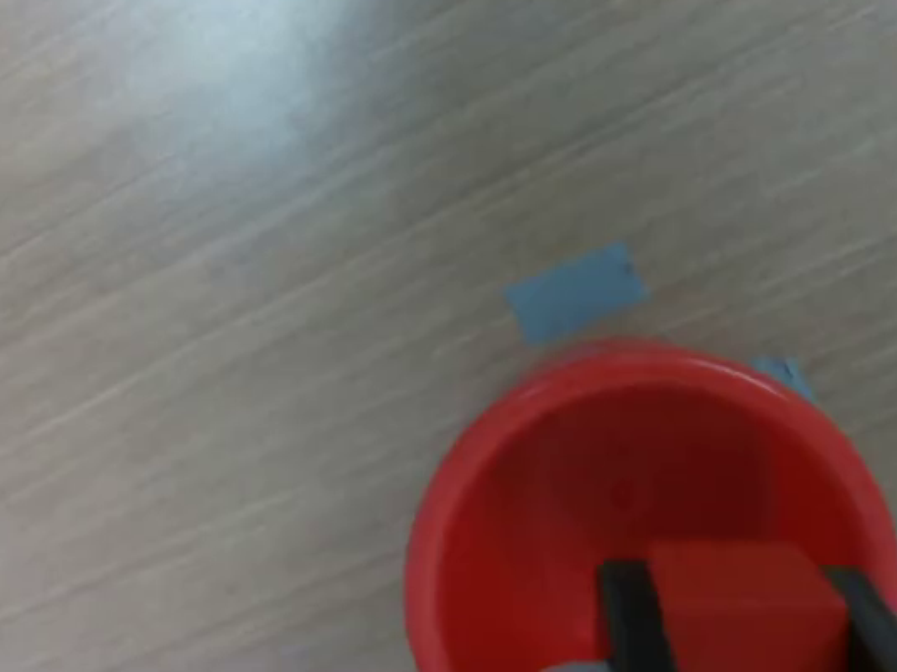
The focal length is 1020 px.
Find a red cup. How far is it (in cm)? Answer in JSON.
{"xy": [649, 511], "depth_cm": 26.4}
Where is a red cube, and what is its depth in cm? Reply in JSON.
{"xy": [733, 605], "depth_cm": 13.5}
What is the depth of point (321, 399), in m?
0.27
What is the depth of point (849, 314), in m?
0.27
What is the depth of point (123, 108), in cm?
26.5
